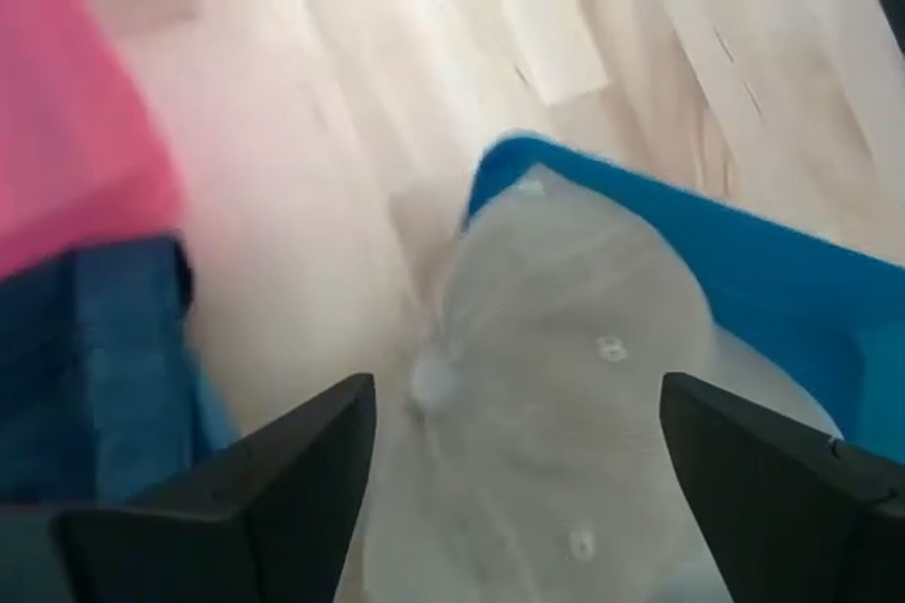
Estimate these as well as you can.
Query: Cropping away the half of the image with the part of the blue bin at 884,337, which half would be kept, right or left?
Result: left
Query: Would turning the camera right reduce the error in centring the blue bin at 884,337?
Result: yes
